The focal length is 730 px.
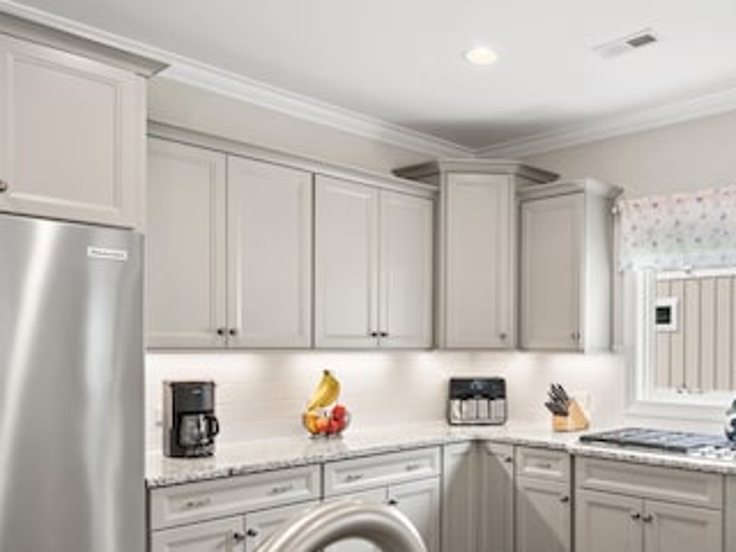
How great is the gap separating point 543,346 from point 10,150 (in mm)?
2629

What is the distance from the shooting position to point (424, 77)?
143 inches

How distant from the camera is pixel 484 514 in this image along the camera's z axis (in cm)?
385

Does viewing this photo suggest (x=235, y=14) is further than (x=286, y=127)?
No

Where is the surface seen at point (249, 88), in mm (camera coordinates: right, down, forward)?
(-548, -916, 3888)

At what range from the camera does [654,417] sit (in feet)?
12.4

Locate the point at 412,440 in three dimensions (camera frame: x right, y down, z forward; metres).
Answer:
(0.24, 0.85, 3.70)

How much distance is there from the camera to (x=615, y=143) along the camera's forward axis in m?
4.11

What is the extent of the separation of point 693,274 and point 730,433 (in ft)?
3.12

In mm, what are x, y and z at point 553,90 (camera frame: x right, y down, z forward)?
(961, -947, 3701)

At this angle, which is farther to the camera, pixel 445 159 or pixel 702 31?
pixel 445 159

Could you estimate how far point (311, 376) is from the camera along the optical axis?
405cm

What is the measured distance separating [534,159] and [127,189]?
2591 mm

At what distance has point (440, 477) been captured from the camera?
12.4ft

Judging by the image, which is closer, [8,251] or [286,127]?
[8,251]

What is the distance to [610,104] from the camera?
383cm

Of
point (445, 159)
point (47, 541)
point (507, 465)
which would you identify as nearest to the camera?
point (47, 541)

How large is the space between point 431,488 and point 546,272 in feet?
4.48

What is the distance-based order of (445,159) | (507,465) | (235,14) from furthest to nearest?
1. (445,159)
2. (507,465)
3. (235,14)

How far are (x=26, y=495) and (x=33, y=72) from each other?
1.37 meters

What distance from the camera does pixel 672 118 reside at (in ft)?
12.4

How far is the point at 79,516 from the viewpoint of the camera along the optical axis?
2.59 m

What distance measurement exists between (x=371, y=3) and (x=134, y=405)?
67.7 inches
